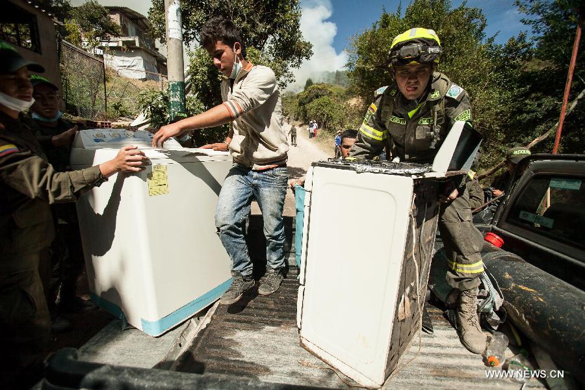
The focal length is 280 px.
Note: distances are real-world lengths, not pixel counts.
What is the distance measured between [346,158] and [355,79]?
1356cm

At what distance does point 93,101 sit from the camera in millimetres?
10422

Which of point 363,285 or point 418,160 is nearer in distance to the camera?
point 363,285

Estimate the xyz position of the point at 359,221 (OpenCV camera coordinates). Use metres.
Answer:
(0.36, 0.15, 1.50)

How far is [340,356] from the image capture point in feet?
5.47

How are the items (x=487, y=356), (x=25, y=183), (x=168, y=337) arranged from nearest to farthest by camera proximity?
(x=25, y=183)
(x=487, y=356)
(x=168, y=337)

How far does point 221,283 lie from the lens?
8.32 feet

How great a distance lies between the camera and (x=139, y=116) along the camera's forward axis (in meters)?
4.05

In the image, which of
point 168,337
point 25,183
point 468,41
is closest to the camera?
point 25,183

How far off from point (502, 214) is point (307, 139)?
2496 cm

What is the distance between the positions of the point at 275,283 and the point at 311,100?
39.0m

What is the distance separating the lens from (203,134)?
4969 millimetres

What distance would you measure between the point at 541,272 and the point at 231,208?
217 cm

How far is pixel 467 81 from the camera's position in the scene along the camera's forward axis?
1020 cm

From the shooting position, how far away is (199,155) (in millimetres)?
2238

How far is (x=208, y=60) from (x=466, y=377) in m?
5.14

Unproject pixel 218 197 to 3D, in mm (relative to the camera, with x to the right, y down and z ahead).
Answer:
(-620, 19, 2352)

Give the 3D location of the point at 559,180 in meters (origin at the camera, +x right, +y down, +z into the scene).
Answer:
(1.95, -0.11, 2.04)

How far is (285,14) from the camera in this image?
27.5 feet

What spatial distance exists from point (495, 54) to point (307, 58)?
30.9 feet

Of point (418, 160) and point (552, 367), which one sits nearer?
point (552, 367)

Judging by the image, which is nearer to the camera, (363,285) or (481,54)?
(363,285)

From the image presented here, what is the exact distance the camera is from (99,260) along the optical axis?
2.14 m
